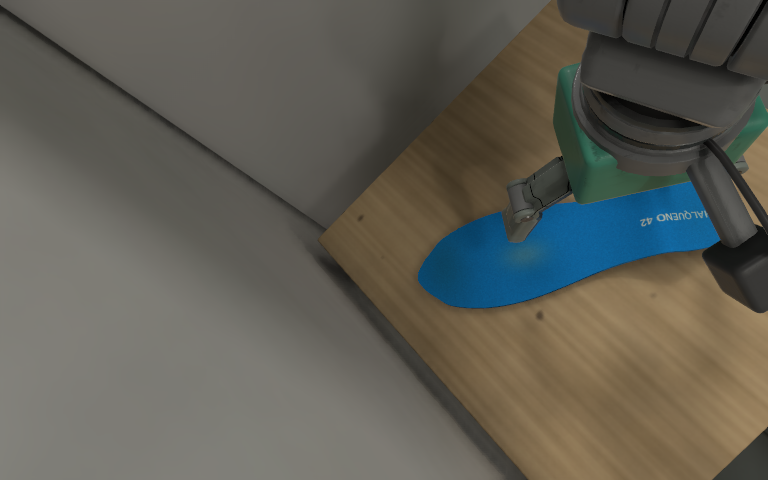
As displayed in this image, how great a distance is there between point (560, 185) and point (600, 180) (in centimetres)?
5.0

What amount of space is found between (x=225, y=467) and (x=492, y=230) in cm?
33.3

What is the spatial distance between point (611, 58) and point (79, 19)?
348mm

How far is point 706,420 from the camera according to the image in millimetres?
347

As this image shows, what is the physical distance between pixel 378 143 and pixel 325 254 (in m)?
0.190

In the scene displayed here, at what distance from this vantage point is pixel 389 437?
256mm

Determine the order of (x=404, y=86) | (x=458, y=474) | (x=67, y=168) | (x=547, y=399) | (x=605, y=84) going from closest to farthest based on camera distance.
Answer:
(x=605, y=84)
(x=67, y=168)
(x=458, y=474)
(x=547, y=399)
(x=404, y=86)

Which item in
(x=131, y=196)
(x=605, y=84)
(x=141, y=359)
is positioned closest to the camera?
(x=141, y=359)

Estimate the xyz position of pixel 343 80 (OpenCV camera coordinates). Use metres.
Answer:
(-0.044, -0.172, 0.552)

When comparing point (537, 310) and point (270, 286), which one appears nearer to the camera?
point (270, 286)

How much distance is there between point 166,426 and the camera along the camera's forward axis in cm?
13.2

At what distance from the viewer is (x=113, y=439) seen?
0.377 feet

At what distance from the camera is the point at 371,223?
482 mm

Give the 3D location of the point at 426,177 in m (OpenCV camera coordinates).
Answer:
(0.040, -0.058, 0.475)

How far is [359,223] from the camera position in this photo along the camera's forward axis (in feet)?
1.595

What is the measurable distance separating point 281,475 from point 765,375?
1.127ft

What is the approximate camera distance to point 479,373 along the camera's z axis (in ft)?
1.339

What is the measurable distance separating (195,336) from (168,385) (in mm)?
37

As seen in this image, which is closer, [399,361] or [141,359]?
[141,359]

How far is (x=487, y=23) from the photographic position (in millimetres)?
648

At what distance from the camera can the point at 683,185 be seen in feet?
1.255

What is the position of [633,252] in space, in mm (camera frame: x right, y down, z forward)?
(186, 9, 381)

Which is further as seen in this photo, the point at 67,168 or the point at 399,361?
the point at 399,361
